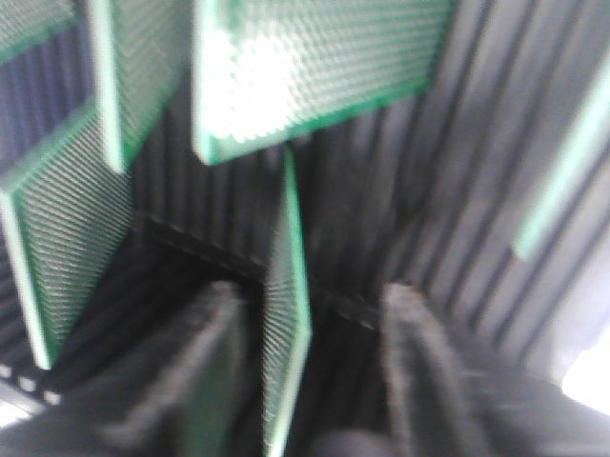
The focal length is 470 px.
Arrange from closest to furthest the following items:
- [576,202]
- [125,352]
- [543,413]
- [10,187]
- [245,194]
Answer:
1. [543,413]
2. [10,187]
3. [576,202]
4. [125,352]
5. [245,194]

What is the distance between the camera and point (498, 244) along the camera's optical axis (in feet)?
0.47

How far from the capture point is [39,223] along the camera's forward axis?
0.393ft

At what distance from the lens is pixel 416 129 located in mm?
135

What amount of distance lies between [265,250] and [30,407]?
8.8 centimetres

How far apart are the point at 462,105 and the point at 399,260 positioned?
57mm

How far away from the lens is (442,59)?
0.401ft

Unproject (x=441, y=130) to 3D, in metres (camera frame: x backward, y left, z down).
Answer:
(-0.132, -0.038, -0.022)

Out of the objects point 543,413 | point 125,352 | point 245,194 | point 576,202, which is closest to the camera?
point 543,413

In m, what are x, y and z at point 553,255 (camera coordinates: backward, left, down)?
(-0.137, -0.072, 0.014)

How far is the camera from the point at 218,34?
0.07 m

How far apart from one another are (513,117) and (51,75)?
159mm

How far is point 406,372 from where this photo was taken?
0.09 metres

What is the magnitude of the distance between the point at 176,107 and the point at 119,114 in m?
0.08

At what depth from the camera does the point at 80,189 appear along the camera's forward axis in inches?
5.61

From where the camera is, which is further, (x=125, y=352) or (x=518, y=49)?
(x=125, y=352)

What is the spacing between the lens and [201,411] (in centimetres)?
7.7

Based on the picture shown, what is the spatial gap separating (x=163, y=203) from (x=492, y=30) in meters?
0.13

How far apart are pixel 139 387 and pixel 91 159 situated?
0.10 meters

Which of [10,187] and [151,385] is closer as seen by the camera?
[151,385]

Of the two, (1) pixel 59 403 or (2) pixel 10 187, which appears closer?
(1) pixel 59 403

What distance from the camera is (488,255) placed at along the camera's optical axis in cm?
14.5

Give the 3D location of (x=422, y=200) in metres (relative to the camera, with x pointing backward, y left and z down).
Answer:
(-0.145, -0.036, -0.002)
